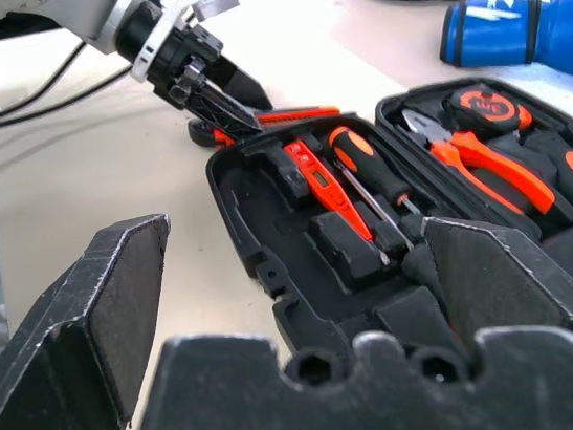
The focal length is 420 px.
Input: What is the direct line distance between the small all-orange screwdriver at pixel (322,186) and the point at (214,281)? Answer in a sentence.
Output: In the real scene, the small all-orange screwdriver at pixel (322,186) and the point at (214,281) are separated by 0.10 m, point to point.
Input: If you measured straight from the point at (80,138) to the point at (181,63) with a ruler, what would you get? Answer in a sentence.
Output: Measured in 3D, the distance from the point at (80,138) to the point at (181,63) is 0.13 m.
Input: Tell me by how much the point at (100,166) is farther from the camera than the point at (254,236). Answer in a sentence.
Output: From the camera, the point at (100,166) is more distant than the point at (254,236) by 0.07 m.
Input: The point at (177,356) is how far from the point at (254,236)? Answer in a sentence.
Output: A straight line from the point at (254,236) to the point at (177,356) would be 0.20 m long.
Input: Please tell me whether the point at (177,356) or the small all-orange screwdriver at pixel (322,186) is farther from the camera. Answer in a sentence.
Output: Checking the point at (177,356) against the small all-orange screwdriver at pixel (322,186), the farther from the camera turns out to be the small all-orange screwdriver at pixel (322,186).
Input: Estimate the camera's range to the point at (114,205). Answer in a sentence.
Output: The distance between the lens and the point at (114,205) is 0.29 m.
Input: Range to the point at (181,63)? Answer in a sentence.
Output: In this image, the depth of the point at (181,63) is roughly 0.29 m.
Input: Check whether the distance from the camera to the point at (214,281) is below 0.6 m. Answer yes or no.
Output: yes
